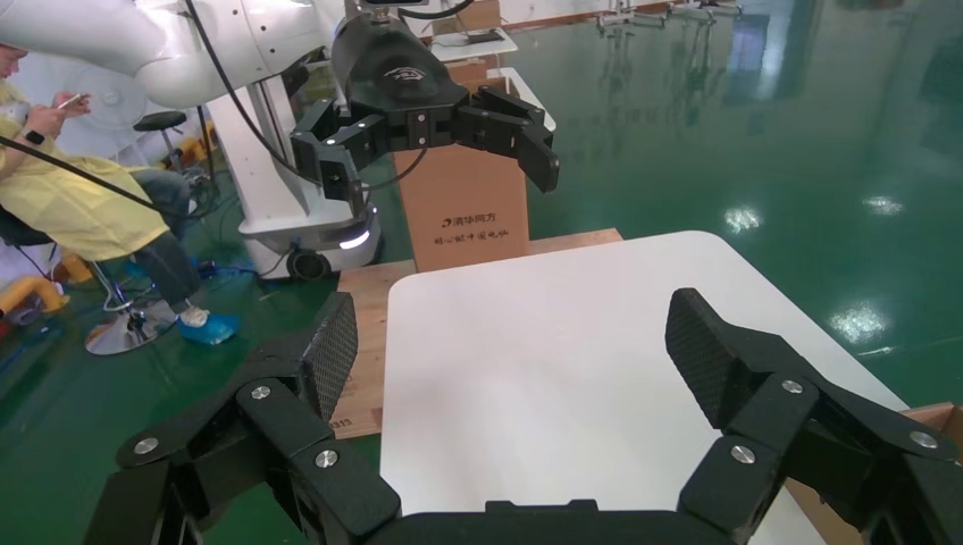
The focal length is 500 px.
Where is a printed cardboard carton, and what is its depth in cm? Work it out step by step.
Pixel: (466, 217)
Opposite edges: (405, 213), (526, 195)
Apparent size = sqrt((526 - 405)^2 + (213 - 195)^2) = 122 px
Actual size ≈ 35.6 cm
Depth = focal length * actual size / apparent size = 500 * 35.6 / 122 = 145.9 cm
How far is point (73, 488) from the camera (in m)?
1.41
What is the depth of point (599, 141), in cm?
263.8
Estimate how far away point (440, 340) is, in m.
0.66
